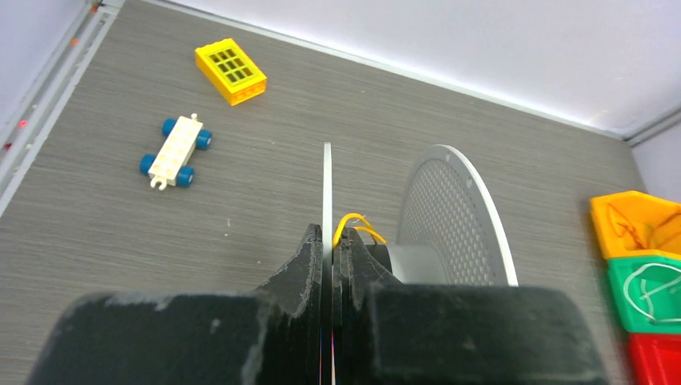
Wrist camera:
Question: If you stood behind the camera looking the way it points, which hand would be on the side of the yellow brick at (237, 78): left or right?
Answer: left

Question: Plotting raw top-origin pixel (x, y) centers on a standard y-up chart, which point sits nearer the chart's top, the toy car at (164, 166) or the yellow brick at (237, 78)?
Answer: the toy car

